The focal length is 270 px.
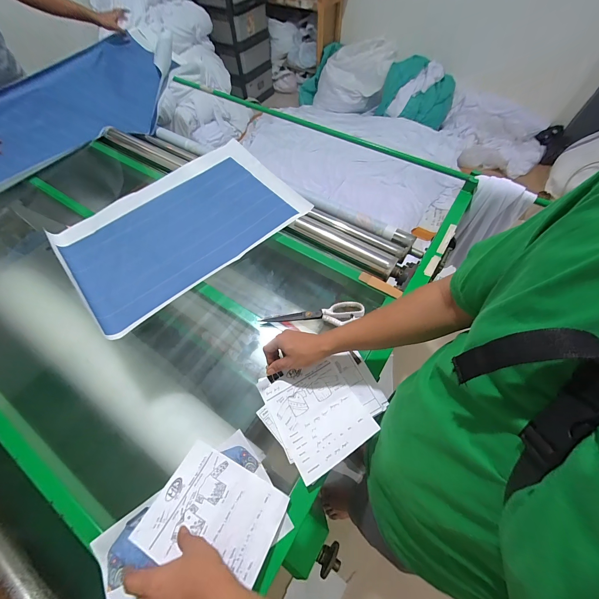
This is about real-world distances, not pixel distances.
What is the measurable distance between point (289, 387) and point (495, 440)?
38.4 cm

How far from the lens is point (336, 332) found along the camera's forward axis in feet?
1.627

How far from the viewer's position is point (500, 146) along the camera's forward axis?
2034 mm

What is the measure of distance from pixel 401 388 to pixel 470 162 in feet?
7.547

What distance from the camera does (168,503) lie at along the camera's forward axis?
0.458 m

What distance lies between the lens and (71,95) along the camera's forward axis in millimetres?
1095

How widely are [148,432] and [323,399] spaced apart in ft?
1.718

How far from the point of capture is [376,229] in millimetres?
909

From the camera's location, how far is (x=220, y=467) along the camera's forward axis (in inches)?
19.47

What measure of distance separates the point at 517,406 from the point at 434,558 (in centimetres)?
27.1

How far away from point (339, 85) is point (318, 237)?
2.011 meters

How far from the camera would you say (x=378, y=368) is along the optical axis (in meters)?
0.587

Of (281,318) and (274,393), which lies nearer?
(274,393)

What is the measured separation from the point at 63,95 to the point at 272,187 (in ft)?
3.312

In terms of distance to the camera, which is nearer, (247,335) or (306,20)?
(247,335)

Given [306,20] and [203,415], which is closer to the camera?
[203,415]

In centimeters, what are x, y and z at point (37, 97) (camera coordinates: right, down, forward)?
(-101.3, -78.2, 104.8)

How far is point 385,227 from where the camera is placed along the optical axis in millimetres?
902

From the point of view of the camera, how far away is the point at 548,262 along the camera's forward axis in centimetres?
22.8

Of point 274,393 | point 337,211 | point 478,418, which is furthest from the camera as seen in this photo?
point 337,211

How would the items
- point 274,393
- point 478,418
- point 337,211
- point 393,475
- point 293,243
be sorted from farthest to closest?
1. point 337,211
2. point 293,243
3. point 274,393
4. point 393,475
5. point 478,418

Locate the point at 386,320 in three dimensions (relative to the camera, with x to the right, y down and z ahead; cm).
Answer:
(14.6, 3.5, 45.3)

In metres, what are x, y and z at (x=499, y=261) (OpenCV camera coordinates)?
(0.232, -0.044, 0.314)
